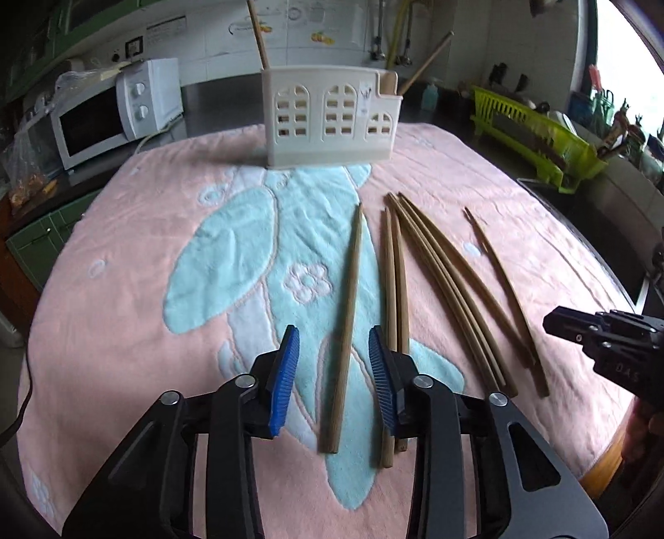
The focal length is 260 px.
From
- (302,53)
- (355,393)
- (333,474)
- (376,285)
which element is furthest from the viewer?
(302,53)

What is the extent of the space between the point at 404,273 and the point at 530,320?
0.437 feet

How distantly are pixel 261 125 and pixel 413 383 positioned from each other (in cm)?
58.2

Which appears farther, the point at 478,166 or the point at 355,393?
the point at 478,166

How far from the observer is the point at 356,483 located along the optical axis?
0.104m

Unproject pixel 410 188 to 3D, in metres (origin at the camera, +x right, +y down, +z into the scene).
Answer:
(0.098, -0.103, 0.313)

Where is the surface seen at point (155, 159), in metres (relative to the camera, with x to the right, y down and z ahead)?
(-0.353, -0.214, 0.378)

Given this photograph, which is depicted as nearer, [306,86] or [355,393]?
[355,393]

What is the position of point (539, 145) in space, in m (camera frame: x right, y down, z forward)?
(0.558, -0.334, 0.469)

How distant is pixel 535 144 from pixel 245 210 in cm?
74.2

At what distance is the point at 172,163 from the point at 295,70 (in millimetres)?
271

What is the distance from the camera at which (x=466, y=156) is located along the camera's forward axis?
44.9 cm

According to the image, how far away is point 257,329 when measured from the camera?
0.553 ft

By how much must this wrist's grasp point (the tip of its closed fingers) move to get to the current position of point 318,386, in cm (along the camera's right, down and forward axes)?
(-1.0, 3.8, 1.5)

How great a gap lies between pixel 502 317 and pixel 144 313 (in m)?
0.297

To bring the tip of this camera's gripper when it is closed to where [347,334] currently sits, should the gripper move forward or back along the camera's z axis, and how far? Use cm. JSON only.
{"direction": "forward", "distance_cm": 3.8}

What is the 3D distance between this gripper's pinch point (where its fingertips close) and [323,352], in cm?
3.8

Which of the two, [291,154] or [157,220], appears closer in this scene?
[157,220]

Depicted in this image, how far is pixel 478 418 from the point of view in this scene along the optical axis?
2.41 inches

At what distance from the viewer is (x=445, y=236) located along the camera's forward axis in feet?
0.827

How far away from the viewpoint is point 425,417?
61mm

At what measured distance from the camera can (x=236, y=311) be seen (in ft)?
0.579

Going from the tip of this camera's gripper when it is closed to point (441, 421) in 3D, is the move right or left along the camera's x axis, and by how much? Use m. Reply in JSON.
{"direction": "right", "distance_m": 0.030}

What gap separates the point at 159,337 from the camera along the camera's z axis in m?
0.152

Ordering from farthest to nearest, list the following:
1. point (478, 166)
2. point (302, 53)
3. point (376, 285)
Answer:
point (302, 53) > point (478, 166) > point (376, 285)

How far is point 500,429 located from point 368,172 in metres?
0.340

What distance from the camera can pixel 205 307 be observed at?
0.175 meters
